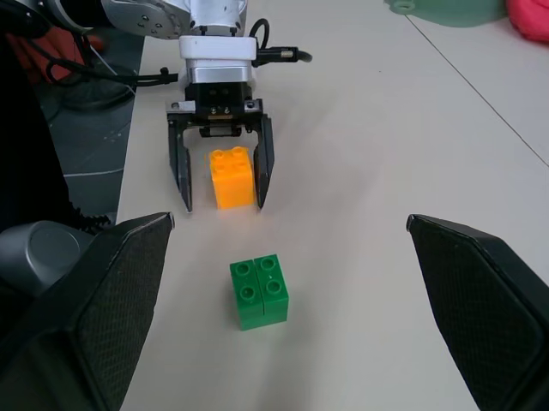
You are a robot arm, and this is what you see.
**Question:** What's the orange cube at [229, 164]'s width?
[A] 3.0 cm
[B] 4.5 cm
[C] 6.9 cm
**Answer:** A

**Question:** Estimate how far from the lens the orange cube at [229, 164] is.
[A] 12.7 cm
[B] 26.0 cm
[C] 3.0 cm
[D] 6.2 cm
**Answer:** B

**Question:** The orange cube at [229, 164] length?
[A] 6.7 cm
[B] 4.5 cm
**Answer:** B

